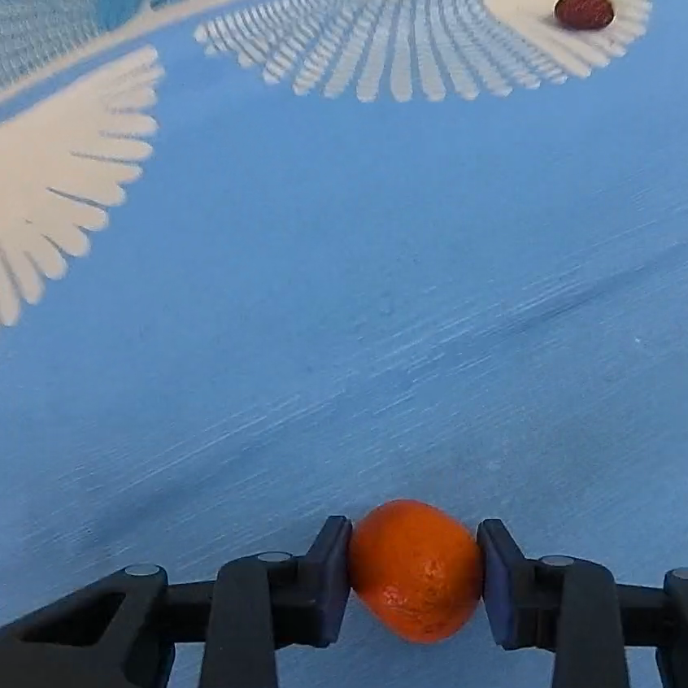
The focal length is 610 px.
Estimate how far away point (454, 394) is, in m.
0.196
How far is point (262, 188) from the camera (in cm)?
23.8
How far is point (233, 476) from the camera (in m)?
0.189
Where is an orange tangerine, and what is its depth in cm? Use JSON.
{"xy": [416, 567], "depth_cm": 12.7}
